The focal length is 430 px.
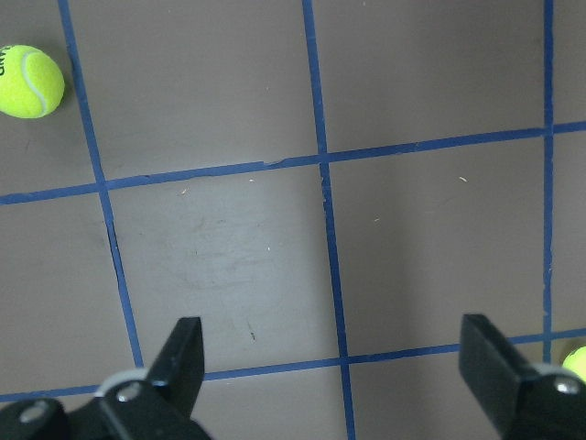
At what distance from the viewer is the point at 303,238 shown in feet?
1.570

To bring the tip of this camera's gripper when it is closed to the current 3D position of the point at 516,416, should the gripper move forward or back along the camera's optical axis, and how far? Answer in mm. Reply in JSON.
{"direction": "back", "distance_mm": 68}

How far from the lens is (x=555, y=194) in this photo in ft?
1.546

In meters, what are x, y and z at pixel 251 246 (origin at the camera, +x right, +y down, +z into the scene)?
(-0.055, 0.031, 0.480)

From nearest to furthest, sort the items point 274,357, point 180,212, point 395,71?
1. point 395,71
2. point 180,212
3. point 274,357

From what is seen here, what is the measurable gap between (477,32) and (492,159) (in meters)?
0.131

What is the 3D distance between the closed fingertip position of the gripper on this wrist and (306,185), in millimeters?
316

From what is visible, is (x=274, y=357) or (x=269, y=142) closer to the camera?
(x=269, y=142)

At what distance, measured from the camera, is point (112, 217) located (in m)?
0.471

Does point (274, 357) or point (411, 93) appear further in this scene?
point (274, 357)

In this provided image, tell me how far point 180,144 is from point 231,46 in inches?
4.47

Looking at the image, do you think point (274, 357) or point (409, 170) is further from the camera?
point (274, 357)

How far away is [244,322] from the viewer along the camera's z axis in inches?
19.65

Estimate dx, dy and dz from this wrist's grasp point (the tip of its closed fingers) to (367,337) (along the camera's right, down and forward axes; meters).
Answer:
(0.067, 0.102, 0.346)

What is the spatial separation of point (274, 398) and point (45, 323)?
11.14 inches

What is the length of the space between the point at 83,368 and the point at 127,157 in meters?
0.261

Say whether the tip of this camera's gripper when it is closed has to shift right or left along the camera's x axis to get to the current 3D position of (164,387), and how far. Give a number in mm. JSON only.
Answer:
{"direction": "left", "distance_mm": 46}

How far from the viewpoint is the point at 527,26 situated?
0.434 metres

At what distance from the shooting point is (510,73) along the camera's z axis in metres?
0.443

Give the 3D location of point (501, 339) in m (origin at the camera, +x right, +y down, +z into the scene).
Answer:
(0.058, 0.035, 0.123)

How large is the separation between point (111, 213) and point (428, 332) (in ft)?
1.266

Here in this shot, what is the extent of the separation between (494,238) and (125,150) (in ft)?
1.365

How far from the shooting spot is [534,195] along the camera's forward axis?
47.1 cm

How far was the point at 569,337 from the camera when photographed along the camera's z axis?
1.665 feet

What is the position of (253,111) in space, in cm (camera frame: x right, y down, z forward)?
(-5.0, -11.2, 44.9)

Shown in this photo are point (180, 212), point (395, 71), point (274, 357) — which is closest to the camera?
point (395, 71)

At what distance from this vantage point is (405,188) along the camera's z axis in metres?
0.468
